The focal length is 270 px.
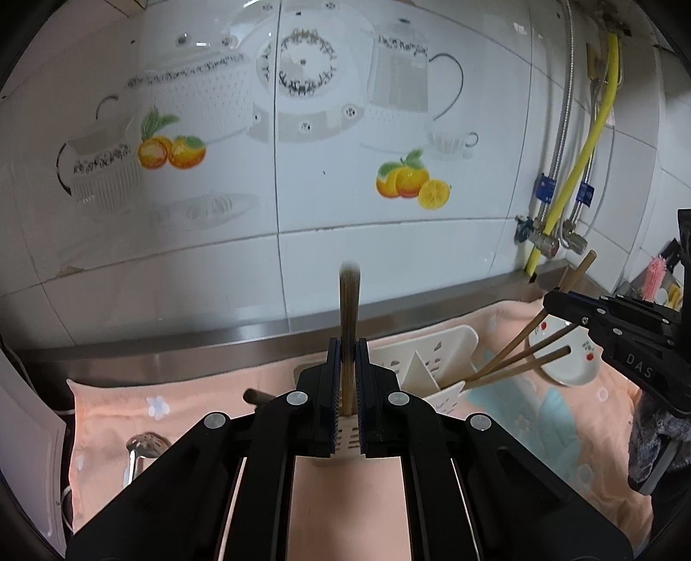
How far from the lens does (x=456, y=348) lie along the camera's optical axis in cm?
28.7

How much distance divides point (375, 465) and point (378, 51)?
1.444 feet

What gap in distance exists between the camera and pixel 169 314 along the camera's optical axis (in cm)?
25.2

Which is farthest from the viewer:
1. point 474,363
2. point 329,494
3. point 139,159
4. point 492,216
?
point 474,363

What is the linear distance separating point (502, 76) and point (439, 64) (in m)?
0.105

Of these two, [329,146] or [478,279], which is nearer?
[329,146]

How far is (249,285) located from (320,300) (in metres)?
0.086

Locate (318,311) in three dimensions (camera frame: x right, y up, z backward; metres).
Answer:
(-0.036, -0.039, -0.321)

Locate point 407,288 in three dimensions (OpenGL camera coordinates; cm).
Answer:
(8.1, -1.3, -35.3)

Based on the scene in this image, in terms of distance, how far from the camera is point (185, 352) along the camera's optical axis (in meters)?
0.256

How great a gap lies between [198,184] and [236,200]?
3.9cm

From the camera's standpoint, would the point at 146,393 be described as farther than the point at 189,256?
Yes

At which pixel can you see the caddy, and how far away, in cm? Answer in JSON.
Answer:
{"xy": [425, 367], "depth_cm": 26.3}

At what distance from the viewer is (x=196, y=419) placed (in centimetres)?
26.9

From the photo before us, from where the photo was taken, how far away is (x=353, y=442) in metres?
0.226

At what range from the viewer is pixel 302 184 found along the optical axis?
23.1cm

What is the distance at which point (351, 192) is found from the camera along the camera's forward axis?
25.2 cm

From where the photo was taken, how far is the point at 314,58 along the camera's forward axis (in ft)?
0.543
